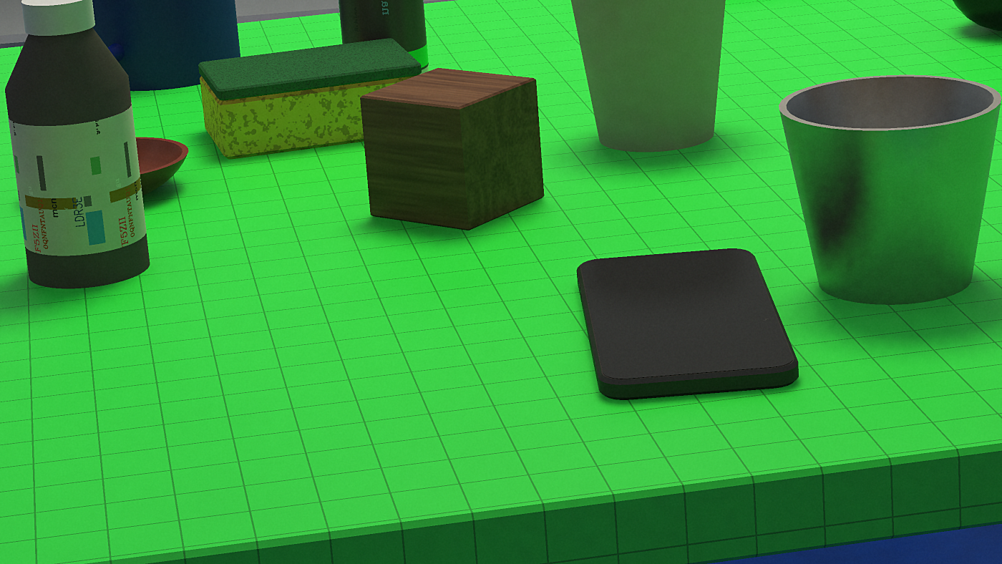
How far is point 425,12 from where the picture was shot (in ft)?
5.583

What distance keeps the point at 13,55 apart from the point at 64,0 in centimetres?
48.6

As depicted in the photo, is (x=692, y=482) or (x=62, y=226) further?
(x=62, y=226)

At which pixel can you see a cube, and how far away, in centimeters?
[452, 147], 124.4 centimeters

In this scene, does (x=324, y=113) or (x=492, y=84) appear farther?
(x=324, y=113)

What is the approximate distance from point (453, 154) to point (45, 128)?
181 millimetres

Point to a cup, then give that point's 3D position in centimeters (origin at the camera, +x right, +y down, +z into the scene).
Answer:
[892,182], at (15.2, -3.9, 108.8)

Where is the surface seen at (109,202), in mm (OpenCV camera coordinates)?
(-168, -34, 1206)

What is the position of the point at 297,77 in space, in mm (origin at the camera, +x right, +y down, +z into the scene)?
(-102, -102, 1402)

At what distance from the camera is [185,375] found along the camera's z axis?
3.586 feet

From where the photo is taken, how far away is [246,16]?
9.320ft

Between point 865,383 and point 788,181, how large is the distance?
27.6 centimetres

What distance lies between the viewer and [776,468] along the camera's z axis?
37.66 inches

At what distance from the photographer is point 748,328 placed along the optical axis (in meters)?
1.072

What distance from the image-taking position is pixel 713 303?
3.625ft

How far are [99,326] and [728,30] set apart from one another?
552 millimetres

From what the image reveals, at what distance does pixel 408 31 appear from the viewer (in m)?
1.480

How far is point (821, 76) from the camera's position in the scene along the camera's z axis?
1.478 metres

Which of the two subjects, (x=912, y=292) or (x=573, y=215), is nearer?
(x=912, y=292)
